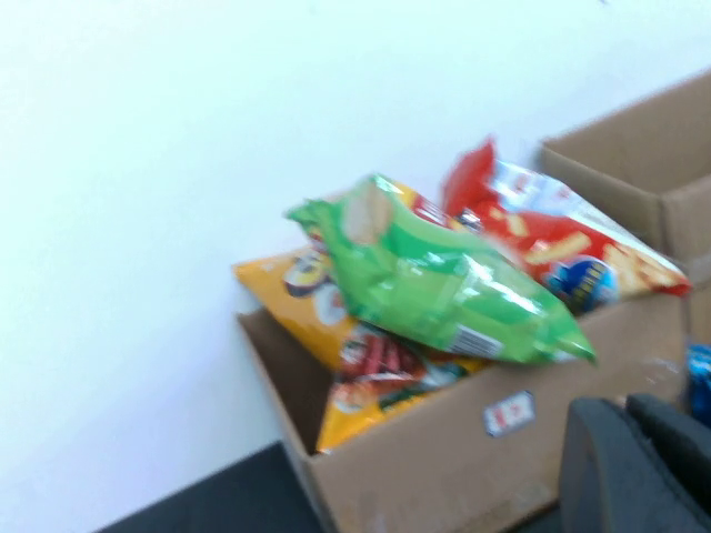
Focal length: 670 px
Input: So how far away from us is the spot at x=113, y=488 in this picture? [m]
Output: ~0.643 meters
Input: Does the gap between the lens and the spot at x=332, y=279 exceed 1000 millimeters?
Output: No
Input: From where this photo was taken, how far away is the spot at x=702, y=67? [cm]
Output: ~70.0 centimeters
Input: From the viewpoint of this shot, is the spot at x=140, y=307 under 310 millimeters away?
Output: No
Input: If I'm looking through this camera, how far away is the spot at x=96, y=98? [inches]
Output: ~20.0 inches
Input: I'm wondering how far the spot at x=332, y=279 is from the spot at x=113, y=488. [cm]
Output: ~32.3 centimeters
